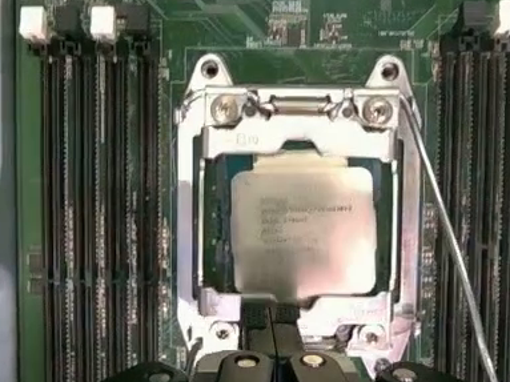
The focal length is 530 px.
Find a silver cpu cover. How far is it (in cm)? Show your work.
Pixel: (304, 218)
Edges: (177, 213), (420, 215)
Span in pixels = √((420 - 177)² + (215 - 213)²) = 243 px
Actual span ≈ 7.6 cm
Distance from the camera = focal length · actual span / span in pixels = 530 · 7.6 / 243 = 16.6 cm
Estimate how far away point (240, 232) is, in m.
0.16
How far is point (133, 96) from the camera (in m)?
0.17
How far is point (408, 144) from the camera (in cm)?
16.2
